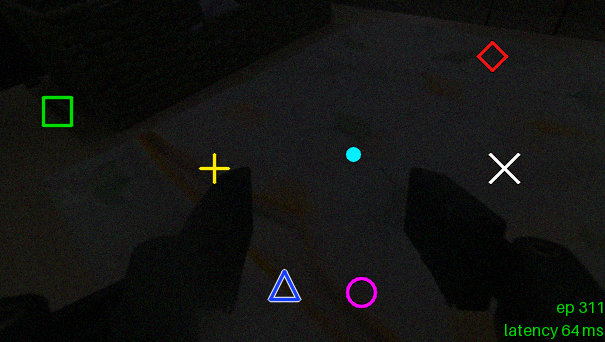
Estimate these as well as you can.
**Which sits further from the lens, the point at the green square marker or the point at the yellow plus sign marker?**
The point at the green square marker

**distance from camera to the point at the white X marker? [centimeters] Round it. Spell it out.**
Twenty-three centimetres

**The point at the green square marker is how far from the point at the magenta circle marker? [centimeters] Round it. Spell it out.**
Forty-three centimetres

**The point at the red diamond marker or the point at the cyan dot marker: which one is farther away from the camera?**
The point at the red diamond marker

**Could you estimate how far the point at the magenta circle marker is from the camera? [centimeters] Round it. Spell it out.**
Eighteen centimetres

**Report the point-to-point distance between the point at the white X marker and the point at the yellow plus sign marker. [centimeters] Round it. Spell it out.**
Twenty-three centimetres

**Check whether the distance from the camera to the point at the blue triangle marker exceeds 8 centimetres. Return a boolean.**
True

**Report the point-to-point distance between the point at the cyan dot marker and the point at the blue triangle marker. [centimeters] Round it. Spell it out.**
Thirteen centimetres

